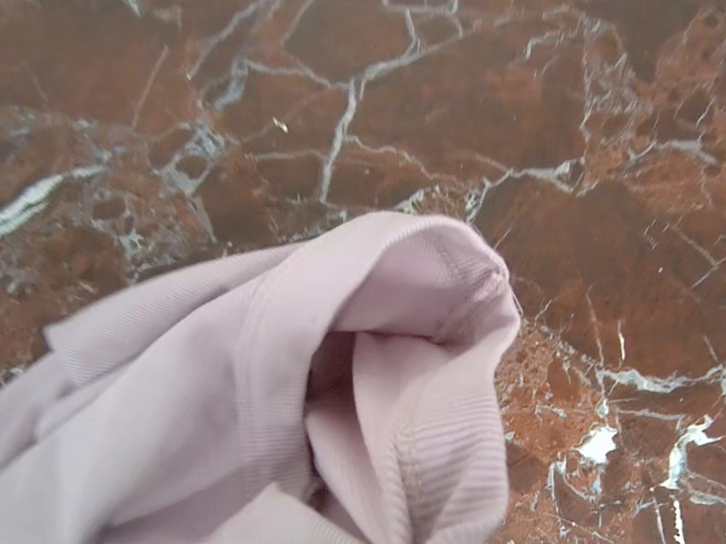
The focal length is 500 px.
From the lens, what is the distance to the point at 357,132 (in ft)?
1.057

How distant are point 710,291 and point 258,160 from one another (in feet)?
0.902

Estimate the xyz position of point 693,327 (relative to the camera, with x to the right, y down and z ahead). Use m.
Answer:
(0.182, 0.029, 0.253)

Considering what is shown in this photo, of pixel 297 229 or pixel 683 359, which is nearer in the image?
pixel 683 359

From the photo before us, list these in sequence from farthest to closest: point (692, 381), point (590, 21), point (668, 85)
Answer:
point (590, 21) → point (668, 85) → point (692, 381)

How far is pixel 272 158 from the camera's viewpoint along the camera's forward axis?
32.4 cm

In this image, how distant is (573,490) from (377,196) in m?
0.189

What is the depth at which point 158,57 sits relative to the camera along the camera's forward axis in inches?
14.23

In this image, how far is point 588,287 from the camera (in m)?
0.269

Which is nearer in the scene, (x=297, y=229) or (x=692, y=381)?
(x=692, y=381)

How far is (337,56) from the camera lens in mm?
343

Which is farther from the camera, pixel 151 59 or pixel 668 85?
pixel 151 59

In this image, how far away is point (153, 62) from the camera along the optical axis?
360mm

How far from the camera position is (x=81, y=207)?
33.0 centimetres

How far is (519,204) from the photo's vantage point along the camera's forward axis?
0.955 ft

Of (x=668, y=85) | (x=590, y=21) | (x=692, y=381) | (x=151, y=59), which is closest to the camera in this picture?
(x=692, y=381)

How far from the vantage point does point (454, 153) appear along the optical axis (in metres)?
0.308

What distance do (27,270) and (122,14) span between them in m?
0.176

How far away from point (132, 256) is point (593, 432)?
0.278 metres

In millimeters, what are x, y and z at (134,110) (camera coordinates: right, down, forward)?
(-143, -95, 349)

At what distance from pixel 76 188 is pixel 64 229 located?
0.084ft

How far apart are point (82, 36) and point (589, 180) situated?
34.6 cm

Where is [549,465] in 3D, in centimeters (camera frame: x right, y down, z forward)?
(9.7, 9.4, 24.1)
